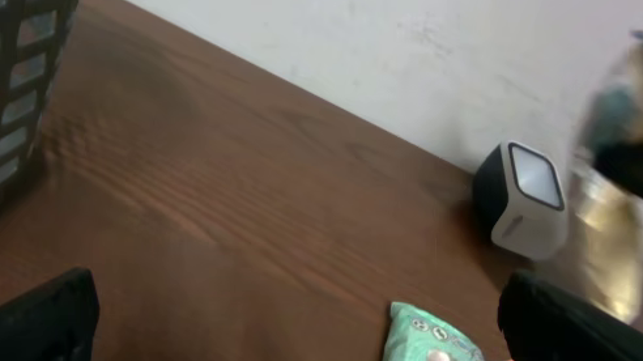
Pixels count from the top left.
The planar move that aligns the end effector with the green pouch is 9.1 cm to the right and 17.9 cm down.
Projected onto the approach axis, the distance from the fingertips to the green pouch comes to 12.3 cm.
